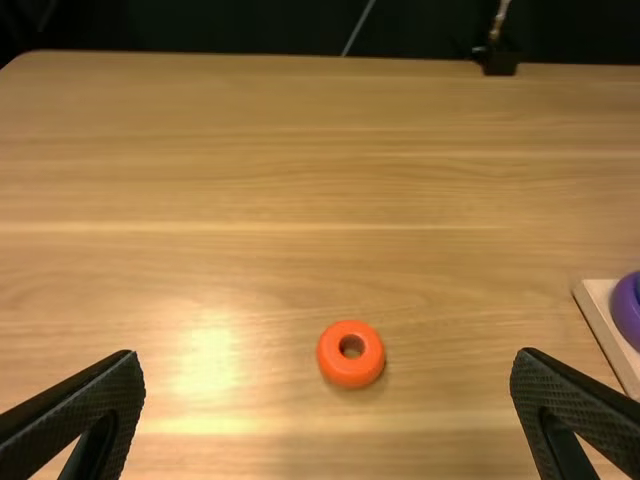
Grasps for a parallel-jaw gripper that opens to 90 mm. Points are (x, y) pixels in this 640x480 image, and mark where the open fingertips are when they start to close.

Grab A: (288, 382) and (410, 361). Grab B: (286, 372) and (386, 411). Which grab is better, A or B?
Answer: A

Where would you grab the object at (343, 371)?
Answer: [[300, 348], [399, 370]]

